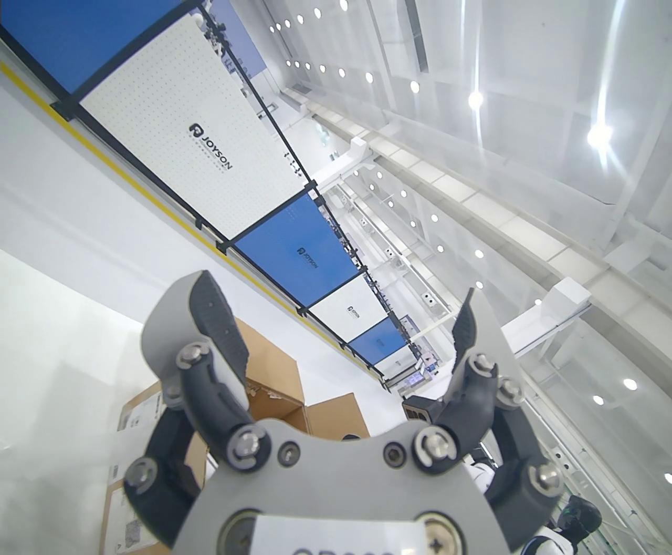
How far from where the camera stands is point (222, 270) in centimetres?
233.6

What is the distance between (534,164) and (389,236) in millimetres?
4916

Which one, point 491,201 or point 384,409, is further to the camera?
point 491,201

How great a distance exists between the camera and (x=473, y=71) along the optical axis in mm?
5408

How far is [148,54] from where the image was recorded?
4.973 ft

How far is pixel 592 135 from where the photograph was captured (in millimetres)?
4424

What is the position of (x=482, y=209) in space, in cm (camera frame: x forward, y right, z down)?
(712.2, 403.9, -194.7)

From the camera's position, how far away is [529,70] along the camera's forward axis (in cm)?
458.0

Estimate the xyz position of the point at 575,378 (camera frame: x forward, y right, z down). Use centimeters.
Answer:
(731.3, 725.4, 313.0)

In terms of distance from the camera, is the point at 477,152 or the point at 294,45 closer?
the point at 477,152

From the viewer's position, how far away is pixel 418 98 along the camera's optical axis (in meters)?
7.132

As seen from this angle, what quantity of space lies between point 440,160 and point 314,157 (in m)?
4.956

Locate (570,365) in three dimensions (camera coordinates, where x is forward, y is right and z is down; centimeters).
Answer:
(726.0, 698.4, 269.6)

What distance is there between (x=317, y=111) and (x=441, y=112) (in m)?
5.363

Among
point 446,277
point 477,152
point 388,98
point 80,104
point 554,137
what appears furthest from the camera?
point 446,277

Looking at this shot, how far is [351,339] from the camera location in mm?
4733

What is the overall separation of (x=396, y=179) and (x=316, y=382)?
850.8cm

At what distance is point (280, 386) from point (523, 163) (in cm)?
783.4

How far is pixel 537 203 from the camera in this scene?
6.324 meters

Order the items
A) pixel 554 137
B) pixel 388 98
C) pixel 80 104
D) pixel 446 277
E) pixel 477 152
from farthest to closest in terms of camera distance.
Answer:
pixel 446 277, pixel 388 98, pixel 477 152, pixel 554 137, pixel 80 104

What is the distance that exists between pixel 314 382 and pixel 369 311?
1872 mm

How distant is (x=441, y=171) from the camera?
810.7cm
